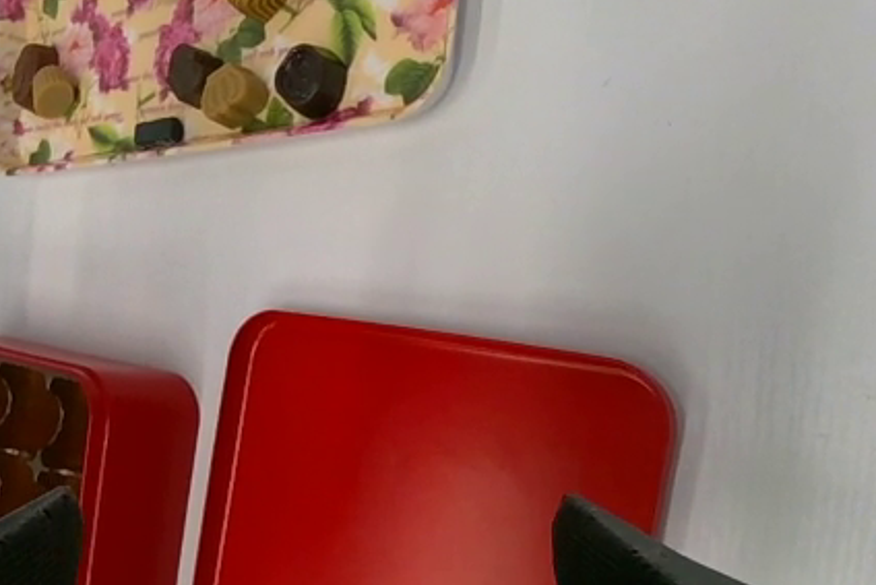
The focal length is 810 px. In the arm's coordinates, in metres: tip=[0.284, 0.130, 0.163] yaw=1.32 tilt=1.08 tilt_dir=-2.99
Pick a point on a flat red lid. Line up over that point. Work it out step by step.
Flat red lid: pixel (430, 581)
Spot straight below the gripper: (589, 497)
Offset right in the picture: about -0.061 m
Offset up in the picture: about -0.033 m
Picture right, in the arm's axes = (cos(yaw), sin(yaw)) = (cos(1.32), sin(1.32)) = (0.248, 0.969)
Picture up, in the arm's axes = (-sin(yaw), cos(yaw)) = (-0.969, 0.248)
Move = offset right * picture right + offset up * picture up = -0.061 * (0.248, 0.969) + (-0.033) * (-0.969, 0.248) = (0.017, -0.067) m
Goal = tip + move = (0.284, 0.130) + (0.017, -0.067) = (0.301, 0.063) m
Distance to move = sqrt(0.017^2 + (-0.067)^2) = 0.069 m
Lined up already (within 0.02 m)? 0.069 >= 0.02, so no
